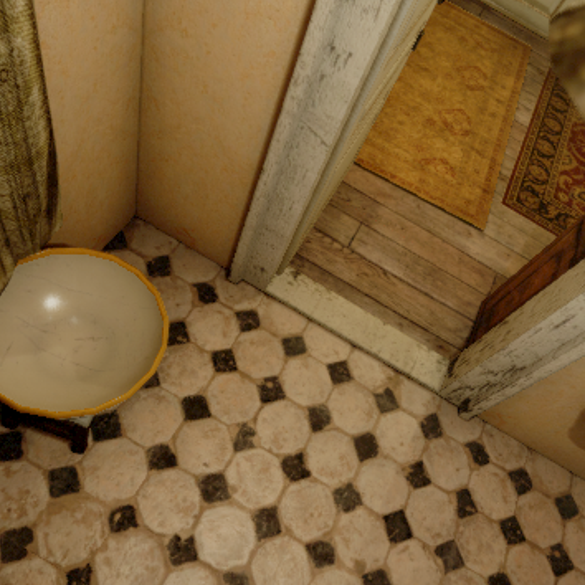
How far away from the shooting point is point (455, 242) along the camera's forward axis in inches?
140

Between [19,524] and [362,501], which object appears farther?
[362,501]

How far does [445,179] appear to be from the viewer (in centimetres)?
382

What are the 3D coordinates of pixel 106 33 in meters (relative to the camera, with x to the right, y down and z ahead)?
(-0.64, -0.88, 1.85)

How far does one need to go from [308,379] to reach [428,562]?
1028 mm

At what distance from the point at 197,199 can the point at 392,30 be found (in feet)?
4.02

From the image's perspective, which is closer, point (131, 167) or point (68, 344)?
point (68, 344)

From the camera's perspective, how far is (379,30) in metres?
1.65

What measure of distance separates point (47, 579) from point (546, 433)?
7.92ft

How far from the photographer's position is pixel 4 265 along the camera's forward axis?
1.81m

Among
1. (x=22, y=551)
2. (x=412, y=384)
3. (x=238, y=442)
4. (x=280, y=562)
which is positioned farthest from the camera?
(x=412, y=384)

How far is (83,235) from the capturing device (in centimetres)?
249

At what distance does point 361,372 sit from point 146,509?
127cm

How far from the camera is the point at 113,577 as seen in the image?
2031 mm

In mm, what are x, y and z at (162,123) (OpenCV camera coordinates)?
(-567, -732, 2349)

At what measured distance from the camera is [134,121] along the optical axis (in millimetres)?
2370

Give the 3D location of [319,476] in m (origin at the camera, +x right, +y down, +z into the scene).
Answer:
(0.13, 0.88, 2.47)

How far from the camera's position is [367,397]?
2759 millimetres

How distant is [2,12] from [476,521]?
8.90ft

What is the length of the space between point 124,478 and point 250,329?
95cm

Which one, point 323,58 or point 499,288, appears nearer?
point 323,58

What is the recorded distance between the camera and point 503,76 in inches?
187

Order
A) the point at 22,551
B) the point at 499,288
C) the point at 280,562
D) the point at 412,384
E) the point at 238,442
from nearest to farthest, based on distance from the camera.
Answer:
1. the point at 22,551
2. the point at 280,562
3. the point at 238,442
4. the point at 412,384
5. the point at 499,288
